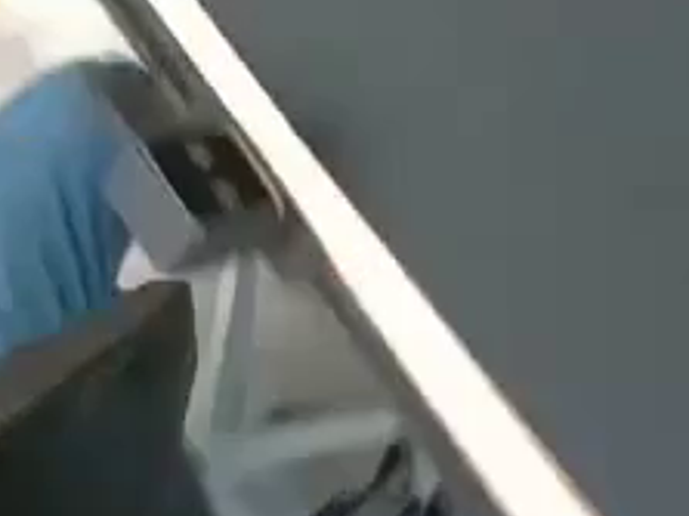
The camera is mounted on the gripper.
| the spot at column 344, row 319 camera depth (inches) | 14.1 |
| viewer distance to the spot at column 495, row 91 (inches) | 12.4 |
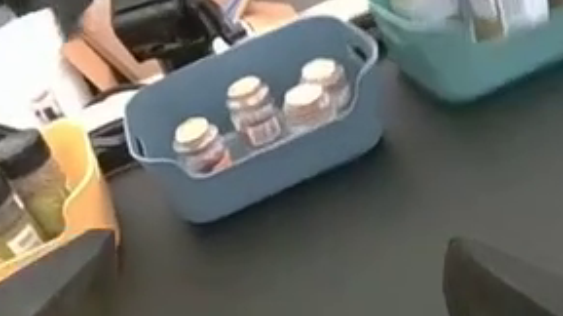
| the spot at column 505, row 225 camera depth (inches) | 16.1 |
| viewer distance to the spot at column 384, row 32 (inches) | 21.9 |
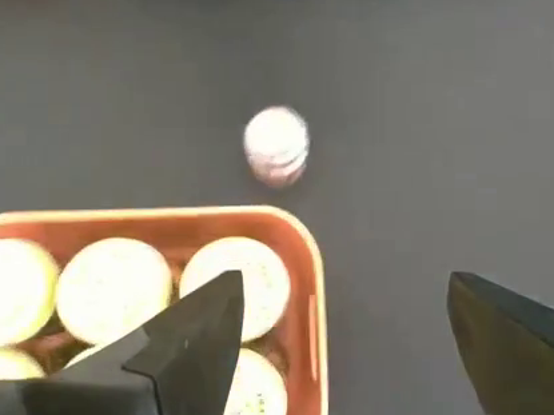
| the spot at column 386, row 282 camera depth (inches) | 12.0 |
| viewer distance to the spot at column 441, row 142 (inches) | 12.8 |
